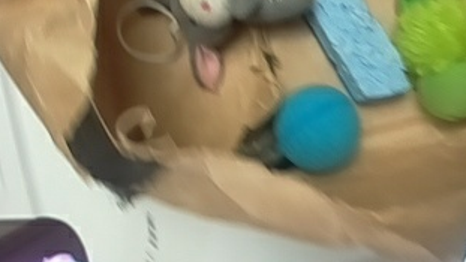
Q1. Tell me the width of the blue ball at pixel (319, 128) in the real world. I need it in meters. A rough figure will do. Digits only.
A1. 0.04

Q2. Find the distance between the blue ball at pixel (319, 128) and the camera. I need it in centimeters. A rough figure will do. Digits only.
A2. 23

